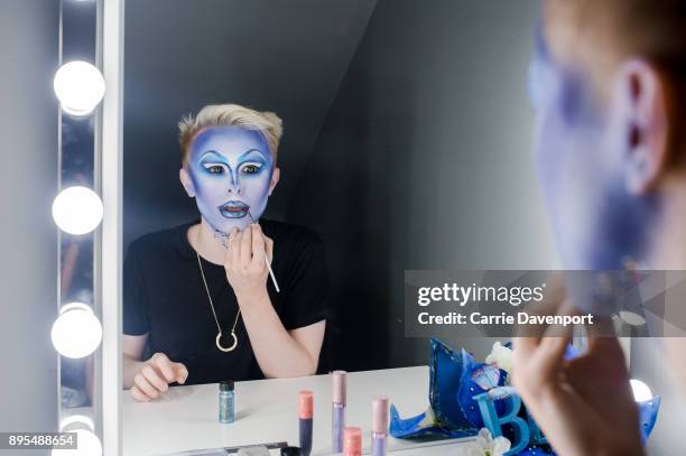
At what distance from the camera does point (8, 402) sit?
754 millimetres

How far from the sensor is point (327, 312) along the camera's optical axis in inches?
36.4

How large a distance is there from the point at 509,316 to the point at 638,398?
20cm

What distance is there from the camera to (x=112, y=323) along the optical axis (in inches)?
27.8

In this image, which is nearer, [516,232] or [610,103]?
[610,103]

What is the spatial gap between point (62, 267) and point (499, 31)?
0.71 meters

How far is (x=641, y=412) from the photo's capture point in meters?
0.79

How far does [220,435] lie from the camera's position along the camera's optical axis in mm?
848

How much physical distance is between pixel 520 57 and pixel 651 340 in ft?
1.47

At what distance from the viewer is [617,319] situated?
2.56ft

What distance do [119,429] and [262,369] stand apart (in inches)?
9.3

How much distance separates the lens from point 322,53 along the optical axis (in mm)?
913

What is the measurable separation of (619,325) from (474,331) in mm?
200

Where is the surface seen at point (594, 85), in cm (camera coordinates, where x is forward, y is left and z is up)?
(70, -31, 18)

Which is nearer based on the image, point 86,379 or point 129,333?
point 86,379

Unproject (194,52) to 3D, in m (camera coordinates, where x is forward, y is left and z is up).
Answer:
(0.86, 0.23, 0.27)

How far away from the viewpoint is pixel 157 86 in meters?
0.83

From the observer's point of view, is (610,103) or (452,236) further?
(452,236)

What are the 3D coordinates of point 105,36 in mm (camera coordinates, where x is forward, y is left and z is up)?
(702, 296, 239)

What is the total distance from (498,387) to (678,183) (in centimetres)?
37

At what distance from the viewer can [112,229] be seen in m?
0.70
